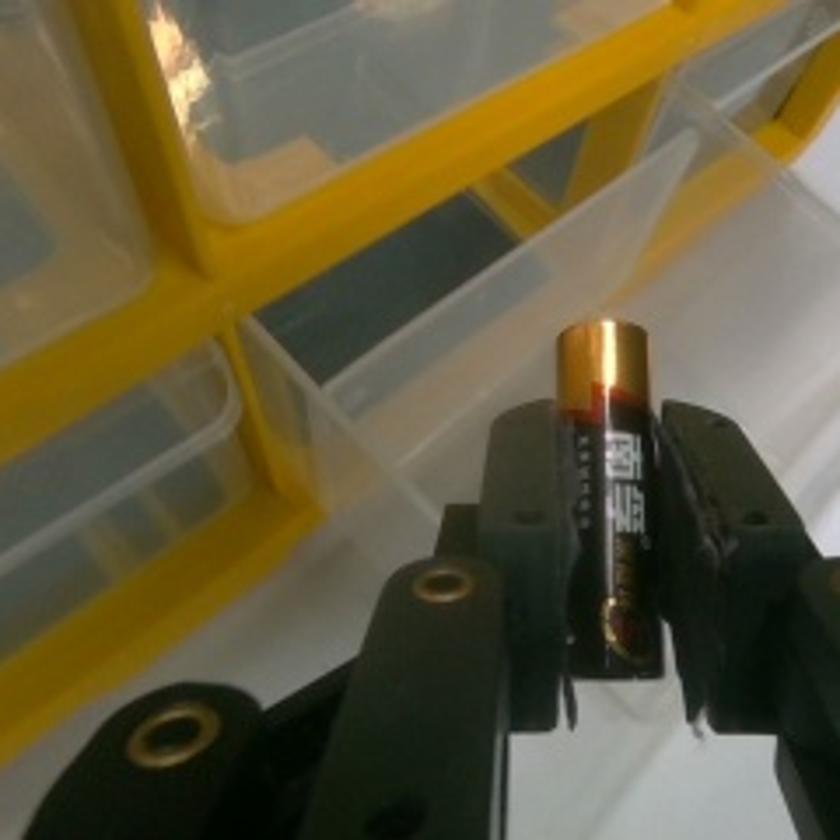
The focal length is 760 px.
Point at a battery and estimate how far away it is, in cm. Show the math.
Location: (614, 638)
Opposite edges: (603, 320), (617, 676)
Span in pixels = sqrt((617 - 603)^2 + (676 - 320)^2) = 356 px
Real span ≈ 4.3 cm
Distance = focal length * real span / span in pixels = 760 * 4.3 / 356 = 9.2 cm
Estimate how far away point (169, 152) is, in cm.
9.5
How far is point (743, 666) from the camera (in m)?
0.067
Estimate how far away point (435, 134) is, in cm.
13.8
